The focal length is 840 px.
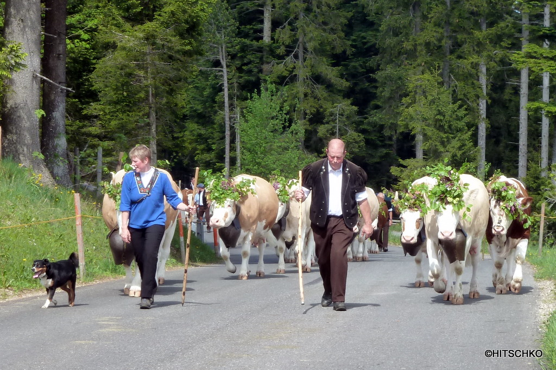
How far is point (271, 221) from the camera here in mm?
17234

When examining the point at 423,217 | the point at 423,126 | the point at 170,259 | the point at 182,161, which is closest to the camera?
the point at 423,217

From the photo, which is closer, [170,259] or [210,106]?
[170,259]

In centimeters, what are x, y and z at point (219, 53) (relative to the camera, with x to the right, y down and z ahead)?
(-381, -857, 5453)

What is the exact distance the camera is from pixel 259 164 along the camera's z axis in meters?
45.1

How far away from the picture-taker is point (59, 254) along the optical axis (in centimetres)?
1530

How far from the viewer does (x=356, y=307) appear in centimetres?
1100

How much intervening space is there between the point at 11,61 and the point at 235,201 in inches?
235

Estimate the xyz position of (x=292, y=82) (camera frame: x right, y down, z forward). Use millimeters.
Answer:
(995, -6837, 55688)

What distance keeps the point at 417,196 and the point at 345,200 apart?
268 cm

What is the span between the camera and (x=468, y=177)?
12336 millimetres

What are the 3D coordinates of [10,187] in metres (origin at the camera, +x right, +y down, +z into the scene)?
(-5.87, 0.06, 18.31)

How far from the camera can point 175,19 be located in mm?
26625

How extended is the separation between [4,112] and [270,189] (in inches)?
275

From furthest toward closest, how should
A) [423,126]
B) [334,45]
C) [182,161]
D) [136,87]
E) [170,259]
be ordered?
[182,161] > [334,45] > [423,126] > [136,87] > [170,259]

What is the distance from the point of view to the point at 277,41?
5519cm

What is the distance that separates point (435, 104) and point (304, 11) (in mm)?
14470

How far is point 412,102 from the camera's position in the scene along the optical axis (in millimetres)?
48094

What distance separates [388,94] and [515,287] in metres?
41.2

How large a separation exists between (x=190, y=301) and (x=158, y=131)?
1928cm

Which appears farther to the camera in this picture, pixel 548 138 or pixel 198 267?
pixel 548 138

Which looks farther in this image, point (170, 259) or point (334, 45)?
point (334, 45)

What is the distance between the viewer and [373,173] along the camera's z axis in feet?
195
